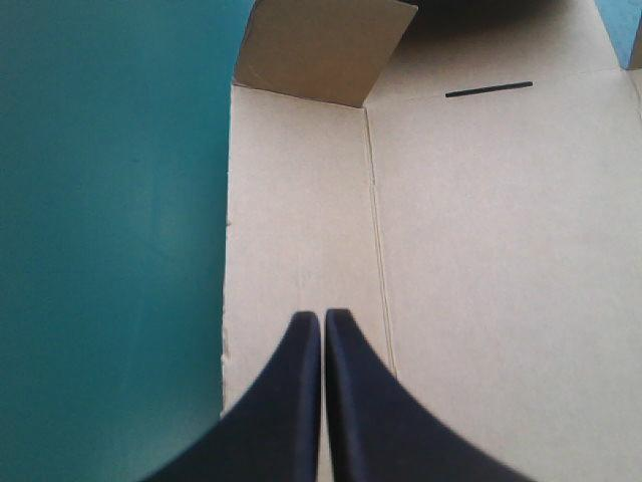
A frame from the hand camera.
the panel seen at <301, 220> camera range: 31.6 centimeters.
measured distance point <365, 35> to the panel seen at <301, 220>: 12.3 centimeters.
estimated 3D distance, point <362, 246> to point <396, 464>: 25.2 centimeters.
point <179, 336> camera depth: 30.6 centimeters.
